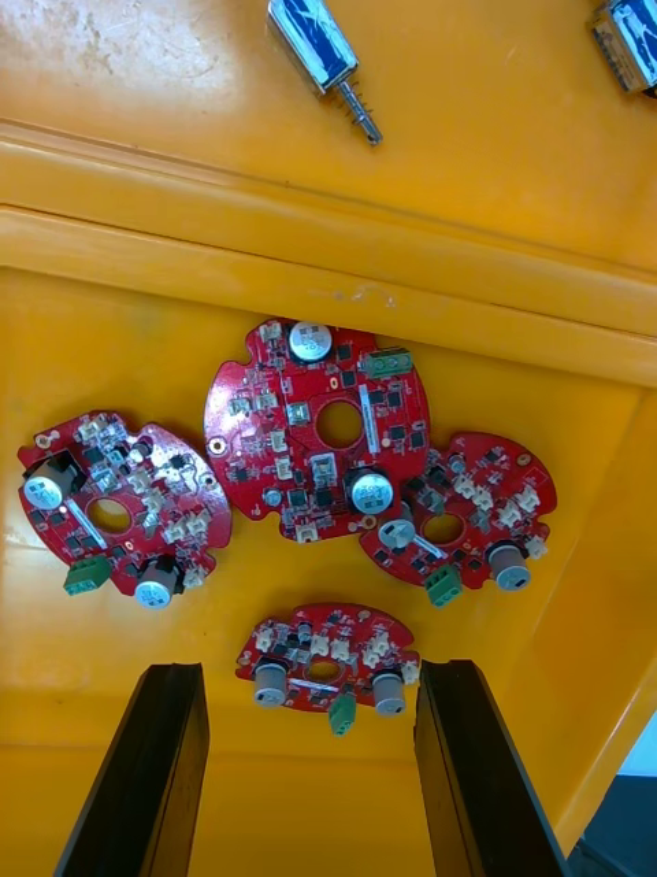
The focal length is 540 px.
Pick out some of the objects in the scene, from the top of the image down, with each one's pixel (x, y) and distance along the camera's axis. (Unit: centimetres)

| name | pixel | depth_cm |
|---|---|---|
| red circuit board | [264, 447] | 21.7 |
| red circuit board | [498, 489] | 24.3 |
| red circuit board | [175, 503] | 22.9 |
| red circuit board | [362, 641] | 27.1 |

